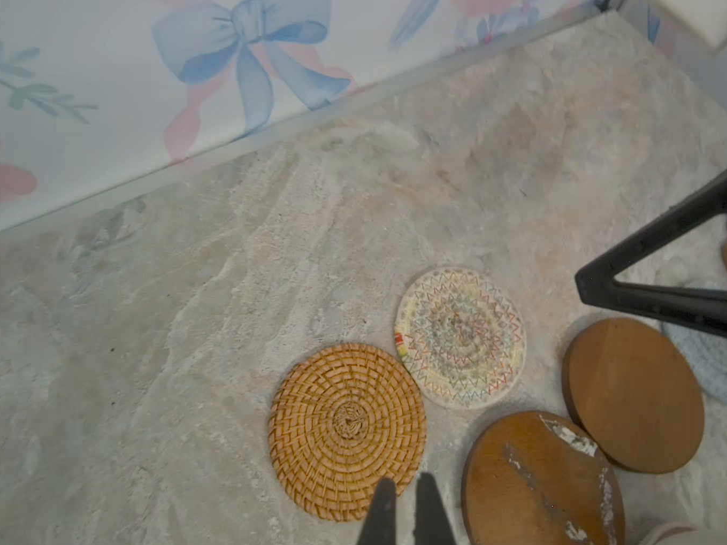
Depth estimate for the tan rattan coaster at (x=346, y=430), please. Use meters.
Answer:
0.245 m
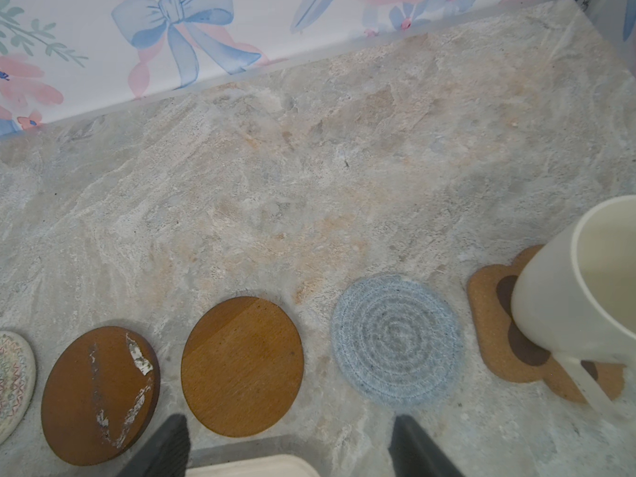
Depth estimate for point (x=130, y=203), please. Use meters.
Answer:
0.353 m
